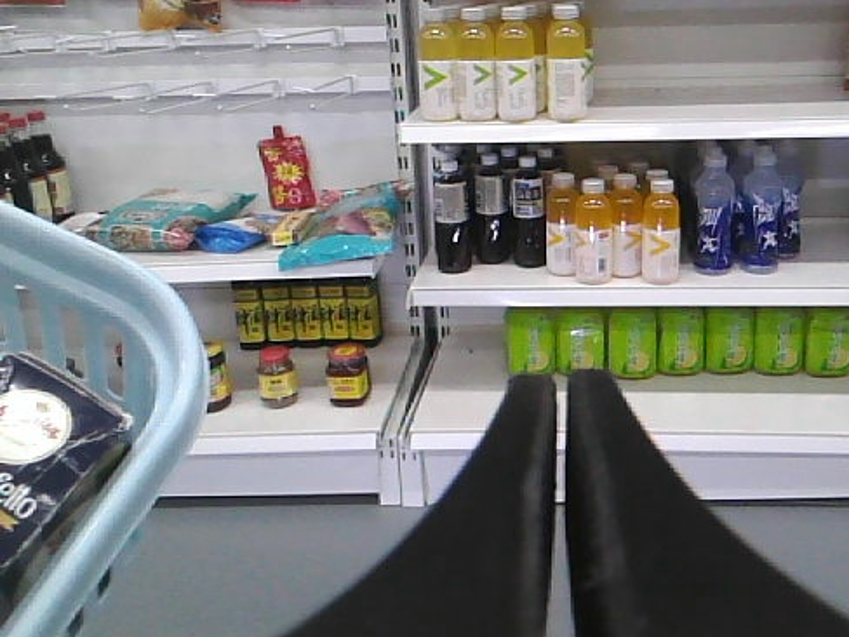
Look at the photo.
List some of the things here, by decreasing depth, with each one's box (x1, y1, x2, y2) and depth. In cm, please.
- red snack bag: [257, 125, 317, 211], 176.0 cm
- teal snack bag: [505, 308, 555, 376], 167.8 cm
- teal snack bag: [705, 306, 755, 374], 167.1 cm
- teal snack bag: [607, 308, 658, 379], 167.0 cm
- teal snack bag: [658, 308, 705, 376], 166.9 cm
- teal snack bag: [753, 308, 806, 376], 166.6 cm
- teal snack bag: [557, 310, 607, 374], 166.5 cm
- blue bottle: [694, 151, 736, 275], 153.2 cm
- orange juice bottle: [574, 178, 614, 284], 151.5 cm

